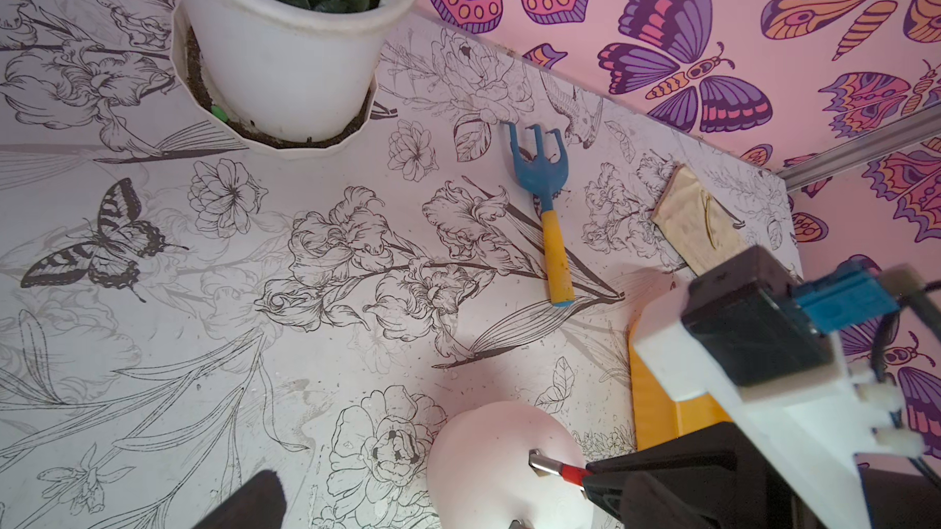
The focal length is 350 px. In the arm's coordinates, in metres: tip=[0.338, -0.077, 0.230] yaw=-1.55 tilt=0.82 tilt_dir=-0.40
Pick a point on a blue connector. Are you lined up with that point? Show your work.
Blue connector: pixel (846, 297)
Spot straight below the gripper: (348, 428)
Gap right in the image ≈ 0.093 m
Gap up in the image ≈ 0.048 m
Image right, in the arm's axes = (cos(yaw), sin(yaw)) = (cos(-1.55), sin(-1.55)) = (0.021, -1.000)
Image up, in the arm's axes = (-sin(yaw), cos(yaw)) = (1.000, 0.021)
Move = gap right × image right + gap up × image up = 0.093 × (0.021, -1.000) + 0.048 × (1.000, 0.021) = (0.050, -0.092) m
Target = tip + move = (0.338, -0.077) + (0.050, -0.092) = (0.388, -0.169) m
Length of the move = √(0.050² + (-0.092)²) = 0.105 m
Lined up (within 0.02 m)? 0.105 ≥ 0.02, so no
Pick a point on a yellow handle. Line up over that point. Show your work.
Yellow handle: pixel (559, 276)
Spot straight below the gripper: (348, 428)
Gap right in the image ≈ 0.209 m
Gap up in the image ≈ 0.144 m
Image right, in the arm's axes = (cos(yaw), sin(yaw)) = (cos(-1.55), sin(-1.55)) = (0.021, -1.000)
Image up, in the arm's axes = (-sin(yaw), cos(yaw)) = (1.000, 0.021)
Move = gap right × image right + gap up × image up = 0.209 × (0.021, -1.000) + 0.144 × (1.000, 0.021) = (0.148, -0.206) m
Target = tip + move = (0.338, -0.077) + (0.148, -0.206) = (0.486, -0.283) m
Length of the move = √(0.148² + (-0.206)²) = 0.254 m
Lined up before the move (within 0.02 m)? 0.254 ≥ 0.02, so no
